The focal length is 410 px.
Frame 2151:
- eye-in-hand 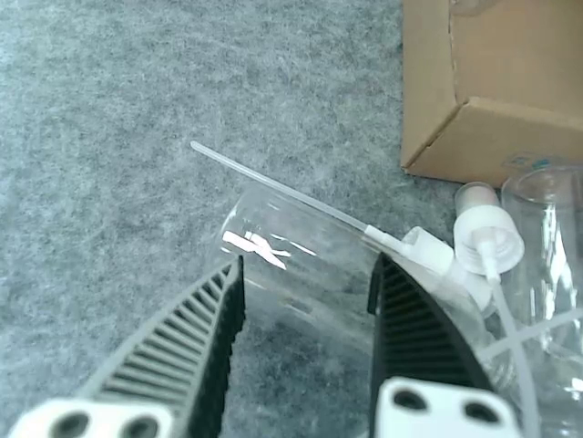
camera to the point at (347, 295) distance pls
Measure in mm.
175 millimetres

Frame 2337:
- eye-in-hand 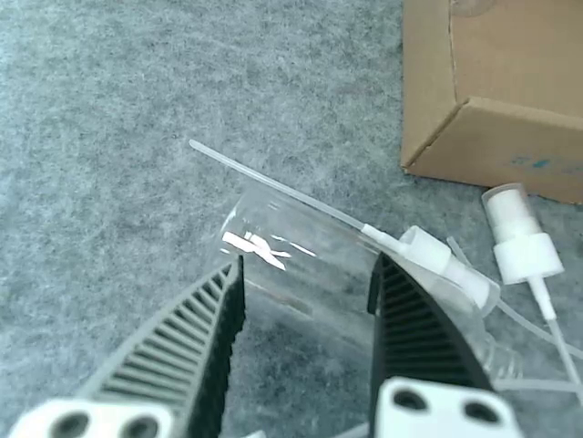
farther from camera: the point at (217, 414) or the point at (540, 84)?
The point at (540, 84)

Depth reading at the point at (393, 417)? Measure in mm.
67 millimetres

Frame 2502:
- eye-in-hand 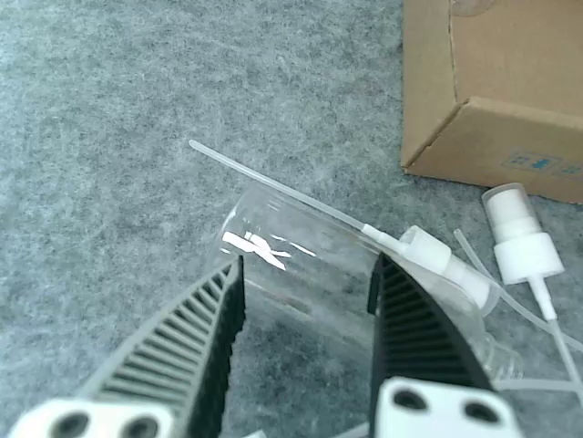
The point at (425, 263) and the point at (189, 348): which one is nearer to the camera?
The point at (189, 348)

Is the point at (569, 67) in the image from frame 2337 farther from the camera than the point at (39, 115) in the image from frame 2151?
Yes

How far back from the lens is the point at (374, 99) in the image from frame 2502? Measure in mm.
230 millimetres

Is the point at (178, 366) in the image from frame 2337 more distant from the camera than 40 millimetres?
Yes

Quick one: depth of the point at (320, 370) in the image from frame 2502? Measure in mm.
168 millimetres

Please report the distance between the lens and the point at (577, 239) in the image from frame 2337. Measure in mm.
202 millimetres

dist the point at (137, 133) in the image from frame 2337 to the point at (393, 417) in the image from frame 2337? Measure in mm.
170 millimetres

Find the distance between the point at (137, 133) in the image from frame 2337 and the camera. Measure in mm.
192 millimetres

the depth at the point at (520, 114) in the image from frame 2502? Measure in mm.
157 millimetres

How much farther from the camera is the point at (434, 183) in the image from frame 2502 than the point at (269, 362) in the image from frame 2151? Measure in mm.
46 millimetres

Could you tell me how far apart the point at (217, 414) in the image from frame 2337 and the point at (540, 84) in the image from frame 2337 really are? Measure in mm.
264 millimetres

